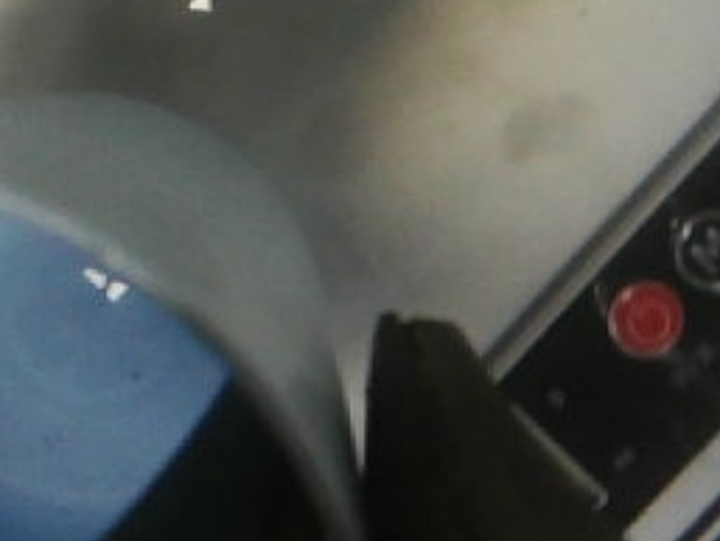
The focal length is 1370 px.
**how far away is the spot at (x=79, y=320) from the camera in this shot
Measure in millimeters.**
The spot at (x=79, y=320) sits about 197 millimeters away.

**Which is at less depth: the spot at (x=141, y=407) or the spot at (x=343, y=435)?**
The closer one is the spot at (x=343, y=435).

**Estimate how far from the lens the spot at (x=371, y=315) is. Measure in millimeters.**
Approximately 195 millimeters.

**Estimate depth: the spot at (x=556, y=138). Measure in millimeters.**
191 millimeters, roughly.

